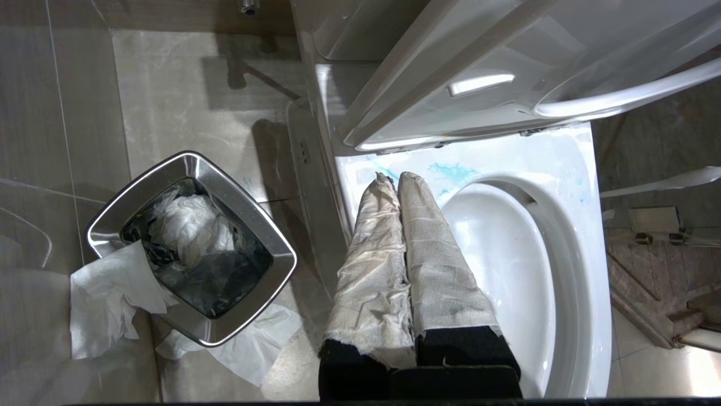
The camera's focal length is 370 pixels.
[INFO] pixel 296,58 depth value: 99.8 centimetres
